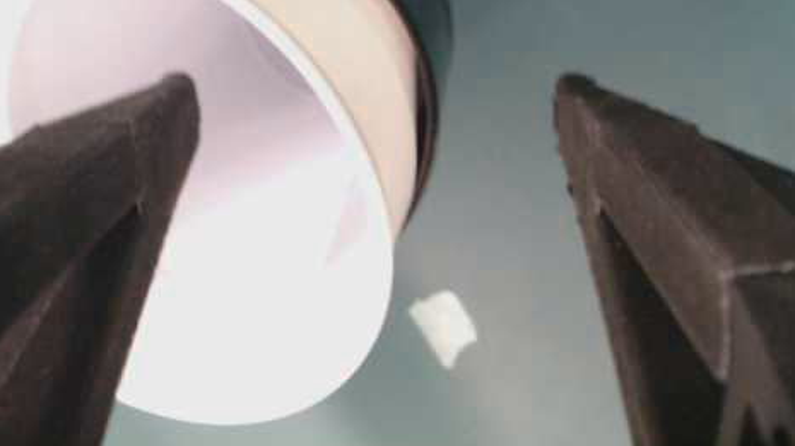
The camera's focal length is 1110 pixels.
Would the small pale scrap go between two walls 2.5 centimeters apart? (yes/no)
Yes
